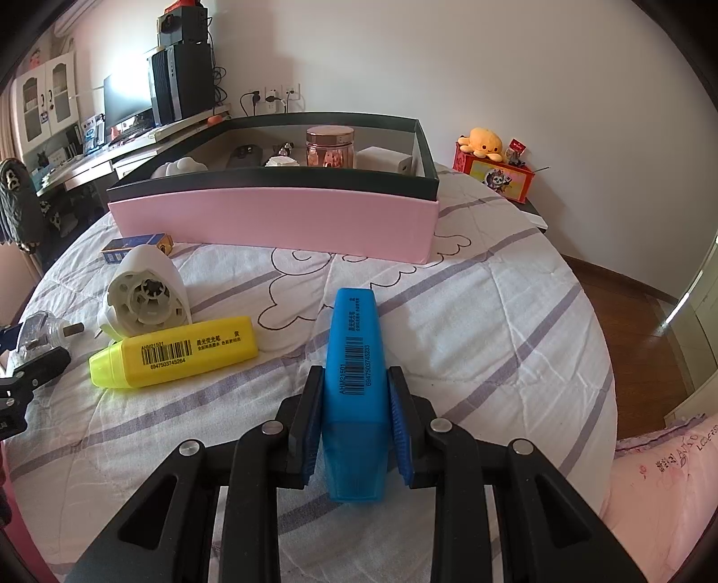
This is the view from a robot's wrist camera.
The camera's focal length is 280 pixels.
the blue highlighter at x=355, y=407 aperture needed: 25 millimetres.
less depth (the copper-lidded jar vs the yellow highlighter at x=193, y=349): The yellow highlighter.
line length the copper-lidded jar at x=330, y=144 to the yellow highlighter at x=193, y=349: 206 millimetres.
